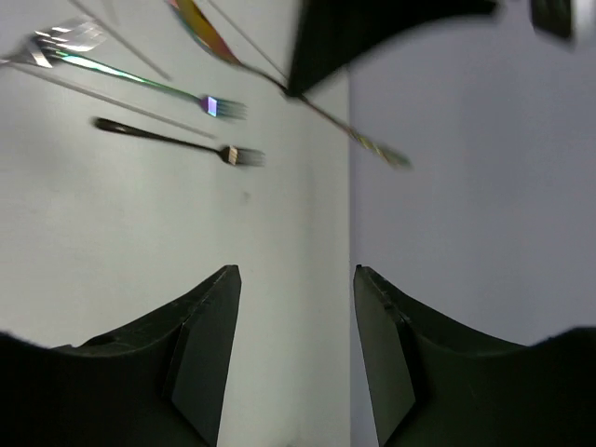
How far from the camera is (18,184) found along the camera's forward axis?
309 millimetres

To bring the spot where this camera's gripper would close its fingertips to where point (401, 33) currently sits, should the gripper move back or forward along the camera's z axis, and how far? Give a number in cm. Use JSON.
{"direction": "forward", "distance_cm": 4.9}

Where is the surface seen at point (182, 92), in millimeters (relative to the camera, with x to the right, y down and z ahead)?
(-133, -152, 430)

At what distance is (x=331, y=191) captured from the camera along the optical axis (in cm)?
65.4

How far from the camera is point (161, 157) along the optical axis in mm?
410

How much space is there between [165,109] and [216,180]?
102 millimetres

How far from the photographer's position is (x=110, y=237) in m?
0.365

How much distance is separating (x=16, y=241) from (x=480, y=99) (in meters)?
0.614

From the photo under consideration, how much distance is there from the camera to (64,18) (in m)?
0.340

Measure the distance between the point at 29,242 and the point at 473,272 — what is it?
1.861ft

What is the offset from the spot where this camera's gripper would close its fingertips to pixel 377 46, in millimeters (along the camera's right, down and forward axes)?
(47, -120, 57)

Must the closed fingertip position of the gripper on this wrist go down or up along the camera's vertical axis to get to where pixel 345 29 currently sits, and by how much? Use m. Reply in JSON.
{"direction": "up", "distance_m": 0.128}

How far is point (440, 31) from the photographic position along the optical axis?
59.9 centimetres

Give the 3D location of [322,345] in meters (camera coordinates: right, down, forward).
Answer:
(0.047, 0.208, 0.616)

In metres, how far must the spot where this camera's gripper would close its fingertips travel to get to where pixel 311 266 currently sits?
0.457

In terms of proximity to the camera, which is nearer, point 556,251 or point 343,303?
point 556,251

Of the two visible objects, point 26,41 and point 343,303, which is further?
point 343,303

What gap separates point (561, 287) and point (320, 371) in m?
0.375

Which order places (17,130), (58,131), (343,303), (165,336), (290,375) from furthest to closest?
1. (343,303)
2. (290,375)
3. (58,131)
4. (17,130)
5. (165,336)

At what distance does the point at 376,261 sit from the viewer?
2.209 ft

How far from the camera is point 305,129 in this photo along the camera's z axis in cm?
60.5

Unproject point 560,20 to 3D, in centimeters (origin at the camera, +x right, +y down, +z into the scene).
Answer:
(14.5, -11.0, 19.8)

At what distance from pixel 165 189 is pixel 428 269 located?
0.434m

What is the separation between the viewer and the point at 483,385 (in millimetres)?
48

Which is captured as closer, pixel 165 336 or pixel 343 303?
pixel 165 336

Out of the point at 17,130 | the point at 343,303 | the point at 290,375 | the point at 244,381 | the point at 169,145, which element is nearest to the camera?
the point at 17,130

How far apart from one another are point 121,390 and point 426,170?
24.51 inches
